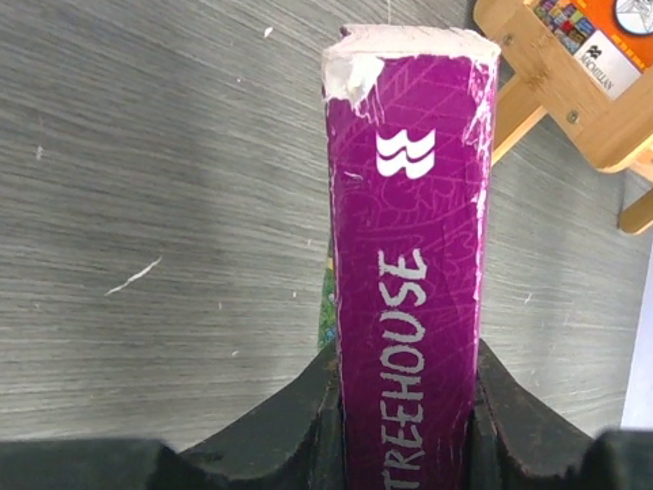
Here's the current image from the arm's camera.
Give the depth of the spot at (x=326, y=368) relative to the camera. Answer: 11.4 cm
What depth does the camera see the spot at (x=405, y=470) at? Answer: 9.7 cm
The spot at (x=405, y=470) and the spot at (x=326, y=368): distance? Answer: 2.6 cm
